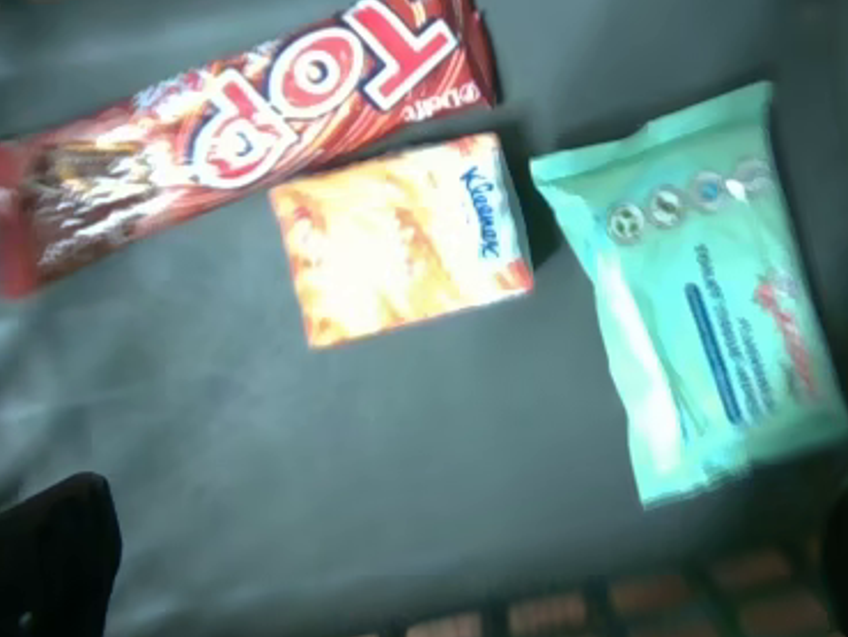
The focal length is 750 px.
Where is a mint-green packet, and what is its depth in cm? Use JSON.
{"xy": [660, 196], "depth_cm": 24.4}
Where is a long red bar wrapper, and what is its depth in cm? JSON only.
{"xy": [79, 187], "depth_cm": 23.5}
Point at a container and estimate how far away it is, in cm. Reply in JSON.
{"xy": [375, 486], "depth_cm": 26.6}
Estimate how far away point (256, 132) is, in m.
0.234
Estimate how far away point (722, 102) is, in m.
0.250
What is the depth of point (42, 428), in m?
0.259
